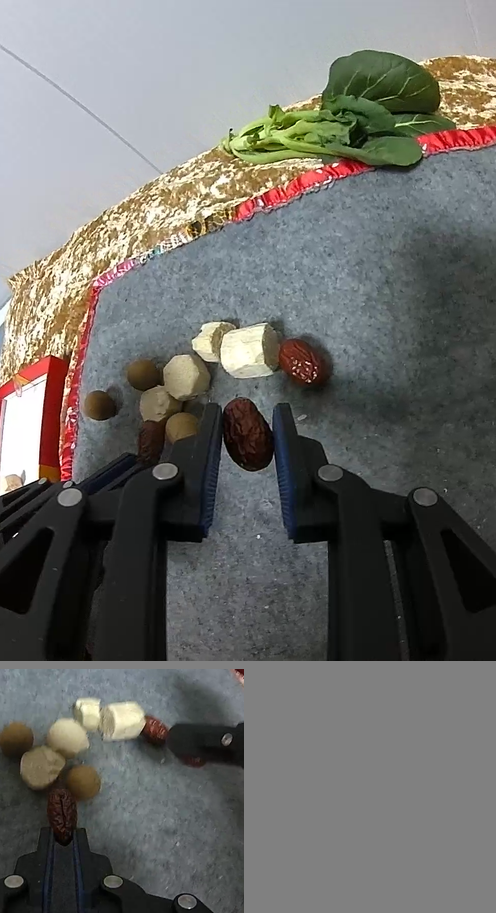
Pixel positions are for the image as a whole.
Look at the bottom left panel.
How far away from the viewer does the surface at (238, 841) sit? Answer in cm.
About 18.1 centimetres.
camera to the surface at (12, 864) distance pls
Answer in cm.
Estimated at 11.6 centimetres.
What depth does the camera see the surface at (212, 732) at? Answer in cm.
12.0 centimetres, roughly.
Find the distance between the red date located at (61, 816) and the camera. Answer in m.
It's roughly 0.120 metres from the lens.
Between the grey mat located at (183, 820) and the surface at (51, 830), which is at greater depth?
The grey mat located at (183, 820), by depth.
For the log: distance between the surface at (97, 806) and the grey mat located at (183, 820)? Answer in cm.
Looks like 6.4 centimetres.
